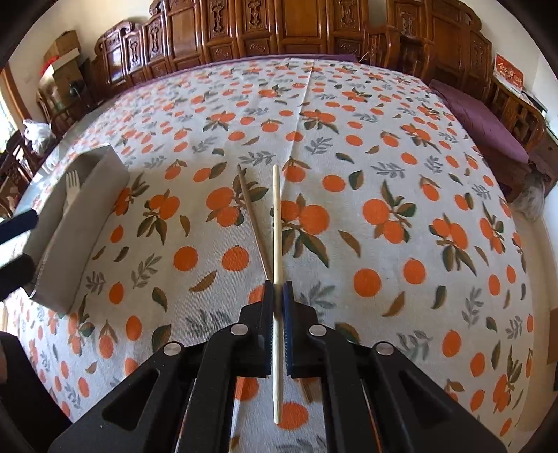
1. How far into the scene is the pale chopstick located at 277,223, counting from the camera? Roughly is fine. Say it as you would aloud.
six inches
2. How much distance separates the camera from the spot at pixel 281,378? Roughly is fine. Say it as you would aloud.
four inches
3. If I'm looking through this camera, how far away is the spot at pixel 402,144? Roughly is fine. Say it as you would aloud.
eight inches
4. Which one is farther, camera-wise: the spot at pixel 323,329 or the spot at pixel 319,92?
the spot at pixel 319,92
